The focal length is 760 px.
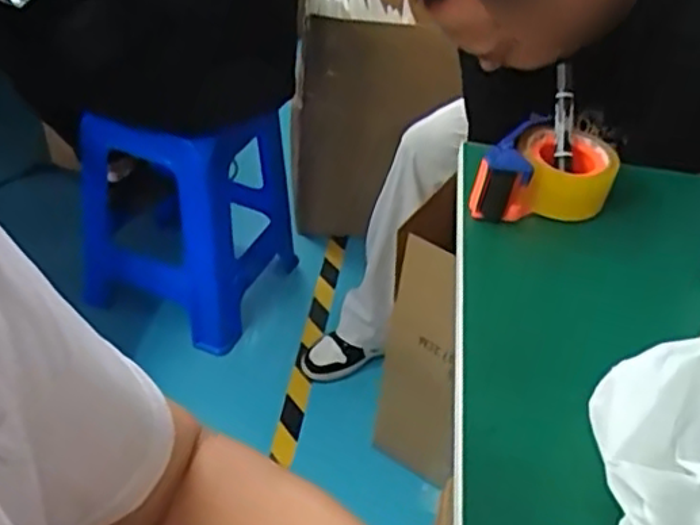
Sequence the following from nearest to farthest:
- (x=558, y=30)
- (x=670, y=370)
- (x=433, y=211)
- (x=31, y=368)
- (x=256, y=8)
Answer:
(x=31, y=368) < (x=670, y=370) < (x=558, y=30) < (x=433, y=211) < (x=256, y=8)

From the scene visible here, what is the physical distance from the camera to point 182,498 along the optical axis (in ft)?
1.307

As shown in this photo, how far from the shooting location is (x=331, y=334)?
1.600 metres

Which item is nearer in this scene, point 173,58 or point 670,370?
point 670,370

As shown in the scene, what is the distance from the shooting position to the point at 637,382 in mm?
502

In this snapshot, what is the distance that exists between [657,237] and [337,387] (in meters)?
0.965

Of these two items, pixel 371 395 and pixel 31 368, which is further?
pixel 371 395

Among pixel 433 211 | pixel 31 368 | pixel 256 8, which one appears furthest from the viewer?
pixel 256 8

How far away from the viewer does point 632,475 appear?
443 millimetres

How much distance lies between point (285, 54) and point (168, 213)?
0.411m

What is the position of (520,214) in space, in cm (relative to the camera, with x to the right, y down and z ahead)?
(16.3, -4.6, 72.9)

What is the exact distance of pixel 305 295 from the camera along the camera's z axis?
1.832m

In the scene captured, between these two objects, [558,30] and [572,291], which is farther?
[558,30]

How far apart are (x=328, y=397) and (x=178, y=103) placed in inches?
26.79

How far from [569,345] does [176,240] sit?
100.4 cm

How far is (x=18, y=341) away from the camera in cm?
30.2

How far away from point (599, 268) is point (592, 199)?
67 millimetres

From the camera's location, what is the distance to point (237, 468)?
39.9 centimetres

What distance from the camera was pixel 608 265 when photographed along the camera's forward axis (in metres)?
0.726

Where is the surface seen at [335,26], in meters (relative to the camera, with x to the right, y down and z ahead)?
(-0.033, -0.527, 1.703)

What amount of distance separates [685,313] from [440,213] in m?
0.414

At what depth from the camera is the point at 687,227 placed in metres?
0.697

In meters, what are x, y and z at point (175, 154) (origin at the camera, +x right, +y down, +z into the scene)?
(-0.319, -0.196, 1.389)
